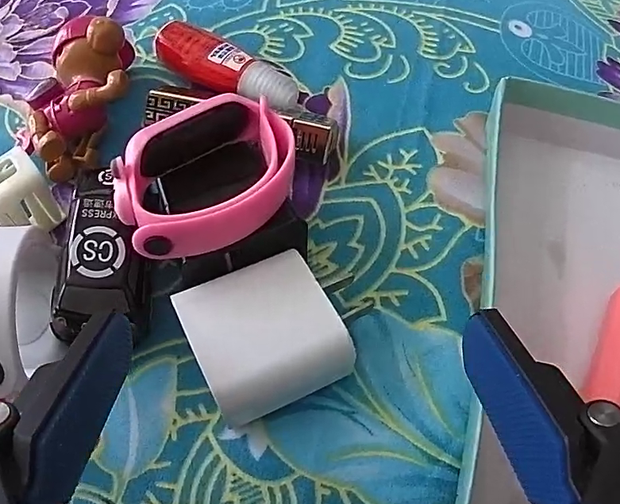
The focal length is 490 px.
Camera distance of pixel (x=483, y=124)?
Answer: 21 cm
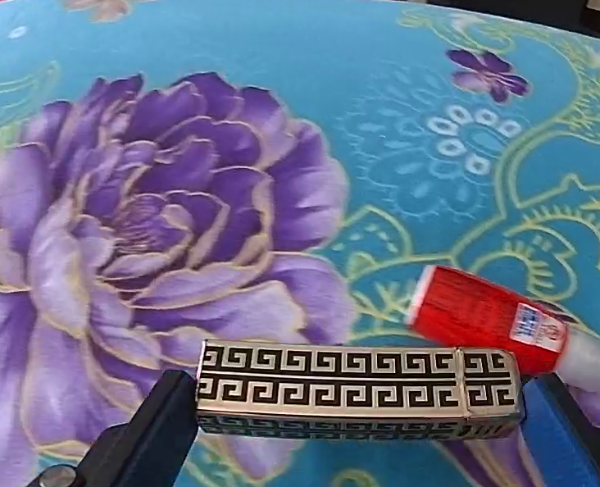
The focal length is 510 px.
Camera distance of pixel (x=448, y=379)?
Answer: 11 cm
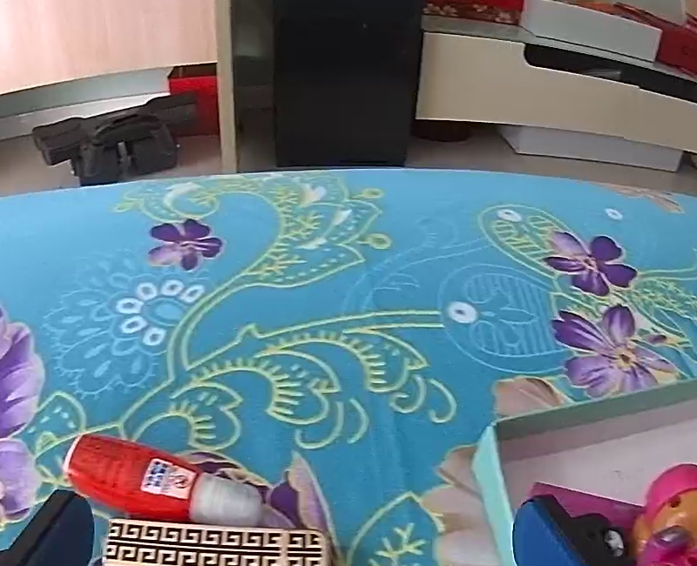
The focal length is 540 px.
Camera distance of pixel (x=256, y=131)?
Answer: 138 cm
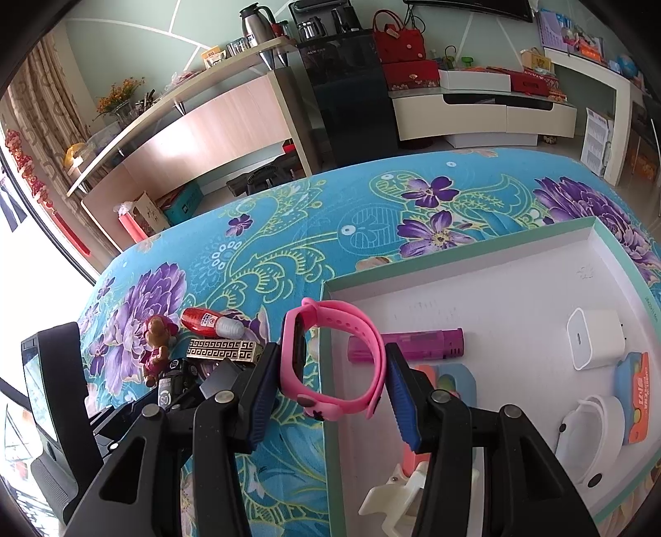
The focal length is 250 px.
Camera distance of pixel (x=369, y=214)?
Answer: 27 cm
